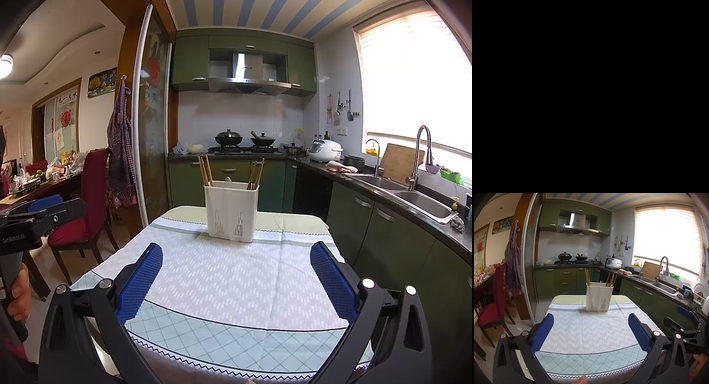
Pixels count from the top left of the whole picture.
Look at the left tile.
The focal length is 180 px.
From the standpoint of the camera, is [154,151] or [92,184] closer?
[92,184]

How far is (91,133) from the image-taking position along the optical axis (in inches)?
82.93

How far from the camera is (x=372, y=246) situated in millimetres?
713

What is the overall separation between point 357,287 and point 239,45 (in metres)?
2.39

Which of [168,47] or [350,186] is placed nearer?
[350,186]

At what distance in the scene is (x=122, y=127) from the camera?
1141 millimetres

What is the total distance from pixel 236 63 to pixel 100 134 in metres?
2.22

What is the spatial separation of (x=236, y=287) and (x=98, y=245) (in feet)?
6.32

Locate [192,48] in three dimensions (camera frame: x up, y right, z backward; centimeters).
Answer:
(170.7, -49.2, -157.7)

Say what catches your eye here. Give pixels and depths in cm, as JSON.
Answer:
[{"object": "red chair", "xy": [96, 199], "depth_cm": 103.8}]

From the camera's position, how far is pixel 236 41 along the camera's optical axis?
1591 mm

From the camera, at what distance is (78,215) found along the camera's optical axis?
0.12 meters

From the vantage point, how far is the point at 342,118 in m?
1.60

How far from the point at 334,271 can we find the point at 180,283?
1.167ft

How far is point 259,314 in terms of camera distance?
0.914ft

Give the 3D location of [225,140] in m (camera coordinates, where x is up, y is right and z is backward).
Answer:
(0.616, -0.102, -1.994)

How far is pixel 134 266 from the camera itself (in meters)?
0.08
